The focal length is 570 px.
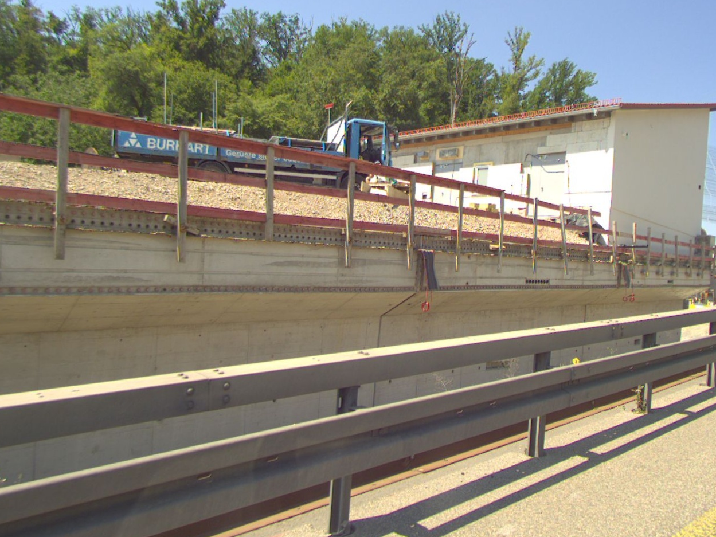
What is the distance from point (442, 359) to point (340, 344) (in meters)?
3.43

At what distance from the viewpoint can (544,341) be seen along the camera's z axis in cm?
1780

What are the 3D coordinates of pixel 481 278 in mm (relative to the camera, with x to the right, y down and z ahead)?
(3003, 237, 13683)

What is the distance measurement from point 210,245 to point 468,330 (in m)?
8.34

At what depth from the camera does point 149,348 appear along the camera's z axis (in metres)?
9.64

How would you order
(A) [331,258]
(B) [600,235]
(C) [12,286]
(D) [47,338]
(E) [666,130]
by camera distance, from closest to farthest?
1. (C) [12,286]
2. (D) [47,338]
3. (A) [331,258]
4. (B) [600,235]
5. (E) [666,130]

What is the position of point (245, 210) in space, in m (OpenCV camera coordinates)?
(-2.22, -1.10, 11.30)

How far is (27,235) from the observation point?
7394mm

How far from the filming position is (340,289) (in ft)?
35.5

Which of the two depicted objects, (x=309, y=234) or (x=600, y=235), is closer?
(x=309, y=234)

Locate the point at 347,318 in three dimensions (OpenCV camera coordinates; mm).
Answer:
(-212, 1051, 12399)

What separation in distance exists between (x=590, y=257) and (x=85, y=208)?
14.4 metres

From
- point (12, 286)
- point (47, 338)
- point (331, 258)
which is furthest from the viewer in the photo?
point (331, 258)

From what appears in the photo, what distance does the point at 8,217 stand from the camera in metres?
7.26

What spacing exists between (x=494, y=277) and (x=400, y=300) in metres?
2.93

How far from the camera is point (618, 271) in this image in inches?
731

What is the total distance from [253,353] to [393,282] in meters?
3.12

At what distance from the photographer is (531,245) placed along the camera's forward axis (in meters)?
15.1

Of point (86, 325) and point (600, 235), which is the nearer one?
point (86, 325)

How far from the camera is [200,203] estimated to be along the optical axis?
10726 mm

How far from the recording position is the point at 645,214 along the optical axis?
21289mm

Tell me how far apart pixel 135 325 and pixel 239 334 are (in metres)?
1.95

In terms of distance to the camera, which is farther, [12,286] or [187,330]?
[187,330]
